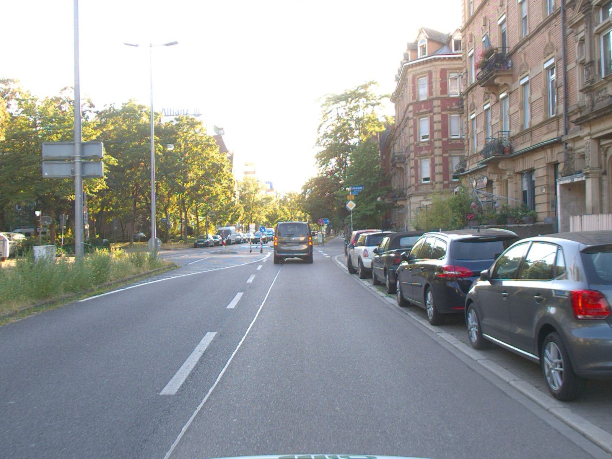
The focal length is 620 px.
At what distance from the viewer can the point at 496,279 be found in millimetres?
7530

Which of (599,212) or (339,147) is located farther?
(339,147)

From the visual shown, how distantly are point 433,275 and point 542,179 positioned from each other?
57.5 feet

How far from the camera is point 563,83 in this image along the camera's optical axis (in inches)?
910

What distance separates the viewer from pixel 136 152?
6122 cm

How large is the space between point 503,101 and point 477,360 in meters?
25.3

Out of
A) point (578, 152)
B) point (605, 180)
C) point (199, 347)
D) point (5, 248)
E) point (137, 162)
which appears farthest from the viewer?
point (137, 162)

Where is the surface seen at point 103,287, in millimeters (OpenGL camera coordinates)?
(-5309, -1446, -16112)

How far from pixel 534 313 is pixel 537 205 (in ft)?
70.4

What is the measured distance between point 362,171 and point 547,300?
62365mm

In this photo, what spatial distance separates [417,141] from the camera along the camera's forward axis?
55.8 metres

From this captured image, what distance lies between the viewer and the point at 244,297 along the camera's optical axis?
48.1 feet

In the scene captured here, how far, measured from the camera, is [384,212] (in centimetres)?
6760

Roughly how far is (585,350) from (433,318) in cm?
490

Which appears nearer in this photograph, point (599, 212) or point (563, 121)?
point (599, 212)

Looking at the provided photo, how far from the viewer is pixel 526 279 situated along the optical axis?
21.8ft

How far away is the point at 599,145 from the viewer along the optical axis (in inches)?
735

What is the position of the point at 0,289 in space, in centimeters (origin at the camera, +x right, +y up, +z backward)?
(-537, -101, -1078)

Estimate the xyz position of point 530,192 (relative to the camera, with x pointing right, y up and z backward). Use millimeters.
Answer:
(9974, 1545, -27590)

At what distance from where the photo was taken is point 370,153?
67.6 metres

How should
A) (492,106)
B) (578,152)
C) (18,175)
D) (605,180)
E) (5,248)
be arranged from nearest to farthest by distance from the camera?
(605,180) < (578,152) < (492,106) < (5,248) < (18,175)

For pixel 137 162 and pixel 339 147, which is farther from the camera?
pixel 339 147

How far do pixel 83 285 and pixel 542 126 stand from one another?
18929 mm
